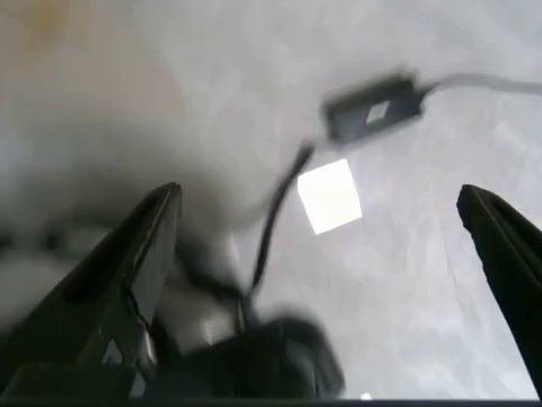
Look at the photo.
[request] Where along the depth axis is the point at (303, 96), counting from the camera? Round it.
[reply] I'd estimate 78 cm.
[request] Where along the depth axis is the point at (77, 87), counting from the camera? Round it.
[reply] I'd estimate 74 cm.
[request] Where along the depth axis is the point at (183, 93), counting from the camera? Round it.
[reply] I'd estimate 76 cm.
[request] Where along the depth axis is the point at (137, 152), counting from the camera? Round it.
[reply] I'd estimate 79 cm.
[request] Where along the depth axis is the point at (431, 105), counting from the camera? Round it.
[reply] I'd estimate 78 cm.
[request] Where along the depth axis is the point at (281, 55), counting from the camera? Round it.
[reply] I'd estimate 75 cm.
